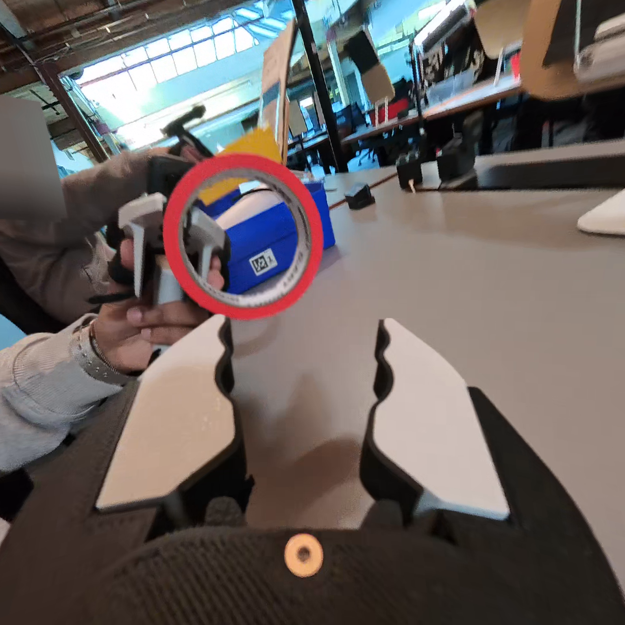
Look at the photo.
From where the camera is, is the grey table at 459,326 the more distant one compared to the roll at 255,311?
yes
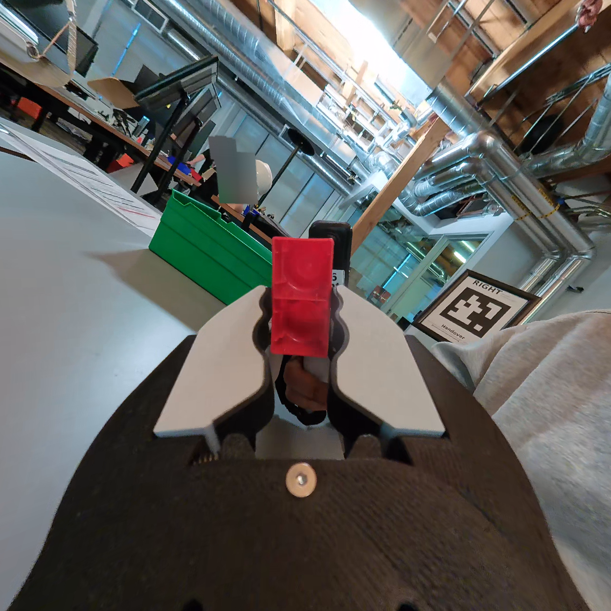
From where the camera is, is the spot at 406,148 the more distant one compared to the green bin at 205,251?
yes
